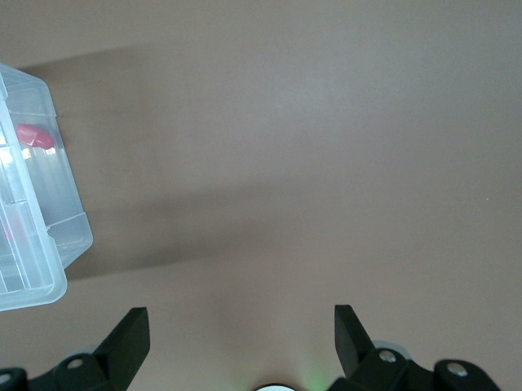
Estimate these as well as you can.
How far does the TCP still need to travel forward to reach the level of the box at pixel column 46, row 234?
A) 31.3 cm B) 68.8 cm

A

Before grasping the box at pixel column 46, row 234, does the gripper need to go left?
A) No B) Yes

B

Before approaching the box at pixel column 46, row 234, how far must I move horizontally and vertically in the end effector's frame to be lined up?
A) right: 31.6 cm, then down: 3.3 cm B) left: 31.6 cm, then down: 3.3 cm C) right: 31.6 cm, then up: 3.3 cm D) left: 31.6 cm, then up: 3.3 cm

B

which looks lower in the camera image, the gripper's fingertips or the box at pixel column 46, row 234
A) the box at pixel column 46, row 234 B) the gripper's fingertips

B

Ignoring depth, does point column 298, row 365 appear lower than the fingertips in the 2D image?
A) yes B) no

A

